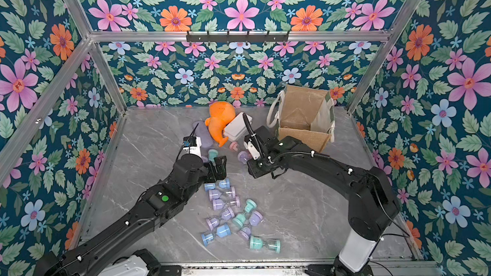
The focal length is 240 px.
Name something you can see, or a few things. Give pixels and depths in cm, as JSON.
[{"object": "teal hourglass", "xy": [250, 205], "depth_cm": 88.3}, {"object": "orange plush toy", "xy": [221, 113], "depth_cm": 110.3}, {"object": "blue hourglass", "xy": [203, 235], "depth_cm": 80.9}, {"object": "purple hourglass", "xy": [213, 222], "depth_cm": 83.2}]
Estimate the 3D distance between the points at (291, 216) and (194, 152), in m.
0.46
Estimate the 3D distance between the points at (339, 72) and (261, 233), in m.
0.79
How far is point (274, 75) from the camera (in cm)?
112.3
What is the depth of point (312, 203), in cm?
91.0
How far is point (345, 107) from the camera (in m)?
1.25
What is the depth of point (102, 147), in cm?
109.7
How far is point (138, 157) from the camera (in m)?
1.05
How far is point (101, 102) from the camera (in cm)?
108.9
